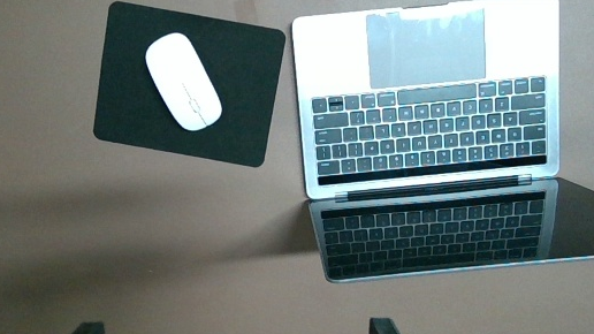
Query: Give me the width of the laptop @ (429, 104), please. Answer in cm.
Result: 30.4 cm
